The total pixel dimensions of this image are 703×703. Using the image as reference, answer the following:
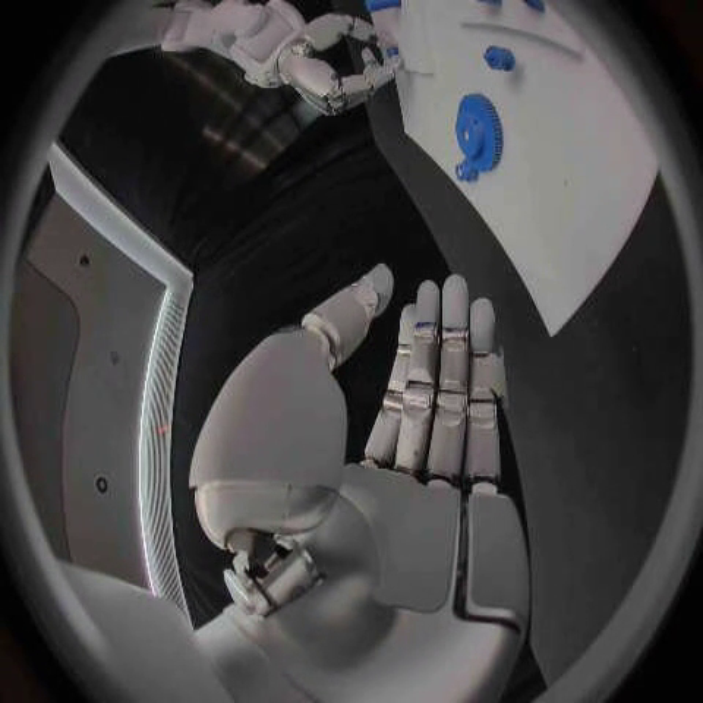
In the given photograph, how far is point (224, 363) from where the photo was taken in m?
0.956

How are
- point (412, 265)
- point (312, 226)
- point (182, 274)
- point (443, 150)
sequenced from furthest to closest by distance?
point (182, 274) → point (312, 226) → point (412, 265) → point (443, 150)

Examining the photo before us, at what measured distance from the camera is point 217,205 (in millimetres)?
1040

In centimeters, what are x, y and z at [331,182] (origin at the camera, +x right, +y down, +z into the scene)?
(-11.9, -79.1, 97.7)

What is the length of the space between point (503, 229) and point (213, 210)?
1610 mm

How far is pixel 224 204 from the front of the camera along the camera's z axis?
1.051m

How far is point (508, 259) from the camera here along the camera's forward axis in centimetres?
16.5

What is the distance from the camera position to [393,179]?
32.55 inches

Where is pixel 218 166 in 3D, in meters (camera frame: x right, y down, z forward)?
(-0.813, -0.916, 0.835)

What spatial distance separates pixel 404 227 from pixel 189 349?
1.518 meters

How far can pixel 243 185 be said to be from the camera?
0.994 metres

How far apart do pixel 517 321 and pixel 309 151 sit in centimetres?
128.1

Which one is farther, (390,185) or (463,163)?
(390,185)

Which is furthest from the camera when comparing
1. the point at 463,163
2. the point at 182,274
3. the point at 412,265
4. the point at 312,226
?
the point at 182,274

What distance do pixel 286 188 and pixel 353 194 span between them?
531 mm

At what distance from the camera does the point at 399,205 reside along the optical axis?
2.558 feet

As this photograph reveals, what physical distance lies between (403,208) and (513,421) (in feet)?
2.636

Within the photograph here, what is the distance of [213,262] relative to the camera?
1.296 meters

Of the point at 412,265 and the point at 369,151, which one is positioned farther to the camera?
the point at 369,151

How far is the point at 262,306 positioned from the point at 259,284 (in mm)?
129

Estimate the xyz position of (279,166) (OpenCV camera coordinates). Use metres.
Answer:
(-0.452, -0.926, 0.963)

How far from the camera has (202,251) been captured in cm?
128.4

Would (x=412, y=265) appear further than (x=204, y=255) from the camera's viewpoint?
No
